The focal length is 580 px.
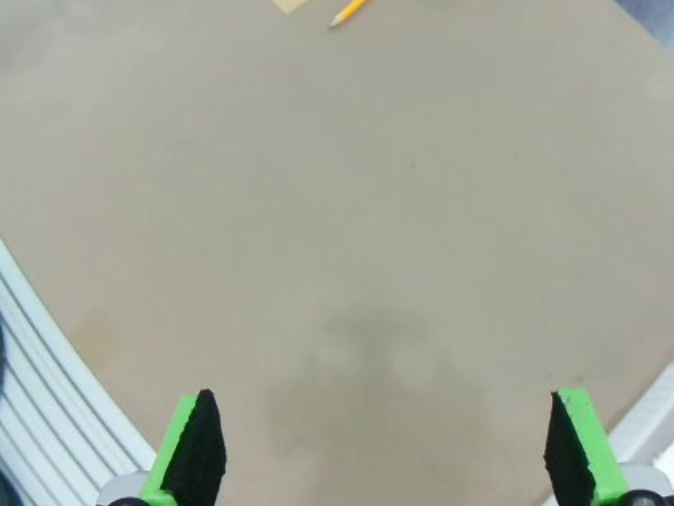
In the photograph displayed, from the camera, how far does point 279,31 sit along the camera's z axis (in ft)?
1.671

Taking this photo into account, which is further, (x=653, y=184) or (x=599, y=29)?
(x=599, y=29)

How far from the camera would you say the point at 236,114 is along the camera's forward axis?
0.497 metres

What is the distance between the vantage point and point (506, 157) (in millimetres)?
475

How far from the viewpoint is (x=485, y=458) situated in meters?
0.432

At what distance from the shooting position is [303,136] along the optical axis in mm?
489

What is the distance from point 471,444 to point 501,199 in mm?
202

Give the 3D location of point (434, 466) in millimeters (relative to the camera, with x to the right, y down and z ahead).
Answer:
(74, 169, 434)

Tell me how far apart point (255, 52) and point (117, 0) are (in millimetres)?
170

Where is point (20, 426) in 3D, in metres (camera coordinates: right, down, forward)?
(-0.378, 0.203, 0.598)

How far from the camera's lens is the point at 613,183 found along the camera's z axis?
1.526 ft

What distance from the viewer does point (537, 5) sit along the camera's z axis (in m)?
0.501

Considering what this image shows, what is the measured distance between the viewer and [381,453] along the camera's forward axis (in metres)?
0.438

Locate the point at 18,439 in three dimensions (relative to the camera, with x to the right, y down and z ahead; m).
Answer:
(-0.381, 0.218, 0.595)

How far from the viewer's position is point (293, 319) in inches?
18.18

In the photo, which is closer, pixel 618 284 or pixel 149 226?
pixel 618 284

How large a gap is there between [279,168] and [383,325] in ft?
0.512

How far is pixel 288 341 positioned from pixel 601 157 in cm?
31.0

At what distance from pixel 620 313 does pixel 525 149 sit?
0.530 feet

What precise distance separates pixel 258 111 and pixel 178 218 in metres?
0.115
